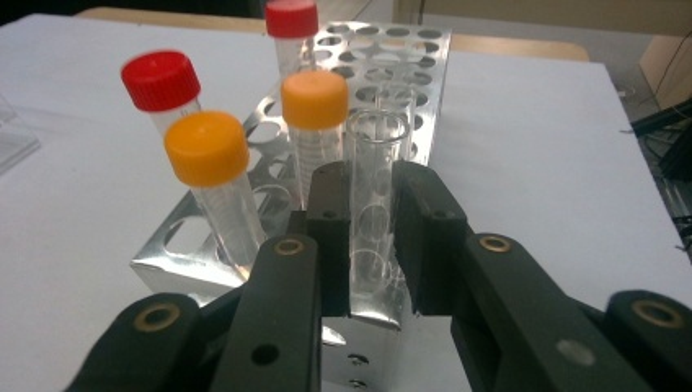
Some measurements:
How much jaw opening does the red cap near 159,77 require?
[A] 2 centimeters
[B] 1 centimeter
A
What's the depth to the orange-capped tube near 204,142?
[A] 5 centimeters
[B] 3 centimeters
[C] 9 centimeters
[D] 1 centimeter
C
